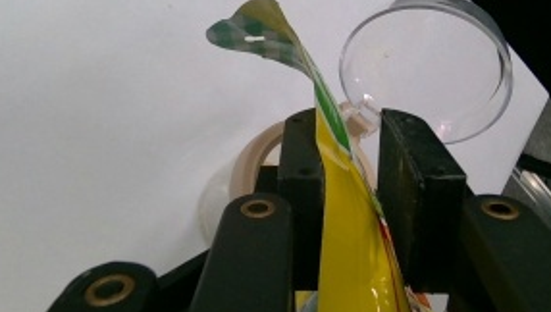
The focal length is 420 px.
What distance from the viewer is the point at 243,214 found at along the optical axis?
7.3 cm

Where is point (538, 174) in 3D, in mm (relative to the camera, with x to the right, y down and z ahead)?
(861, 61, 1299)

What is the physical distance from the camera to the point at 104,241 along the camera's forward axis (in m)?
0.26

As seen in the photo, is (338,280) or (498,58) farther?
(498,58)

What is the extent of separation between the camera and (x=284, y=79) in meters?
0.33

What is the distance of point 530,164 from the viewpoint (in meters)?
1.29

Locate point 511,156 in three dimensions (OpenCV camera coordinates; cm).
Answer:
(24.1, 0.1, 40.7)

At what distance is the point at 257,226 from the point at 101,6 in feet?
0.90

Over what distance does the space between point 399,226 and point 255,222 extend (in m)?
0.03

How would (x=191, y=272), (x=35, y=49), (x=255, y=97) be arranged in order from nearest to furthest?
(x=191, y=272) < (x=35, y=49) < (x=255, y=97)

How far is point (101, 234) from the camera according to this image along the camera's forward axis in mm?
257

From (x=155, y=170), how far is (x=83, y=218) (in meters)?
0.05

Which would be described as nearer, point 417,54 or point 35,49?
point 417,54

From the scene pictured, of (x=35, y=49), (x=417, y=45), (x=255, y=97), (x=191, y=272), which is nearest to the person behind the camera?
(x=191, y=272)

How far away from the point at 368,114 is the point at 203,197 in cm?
12.7

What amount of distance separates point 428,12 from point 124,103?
20.0 centimetres

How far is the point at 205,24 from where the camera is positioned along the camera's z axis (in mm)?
317

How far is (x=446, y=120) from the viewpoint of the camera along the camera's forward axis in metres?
0.20

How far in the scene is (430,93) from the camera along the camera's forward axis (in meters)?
0.20

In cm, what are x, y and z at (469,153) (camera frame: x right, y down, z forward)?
(18.6, -0.3, 38.6)

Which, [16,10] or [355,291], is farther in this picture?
[16,10]

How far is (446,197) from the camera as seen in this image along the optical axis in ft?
0.25
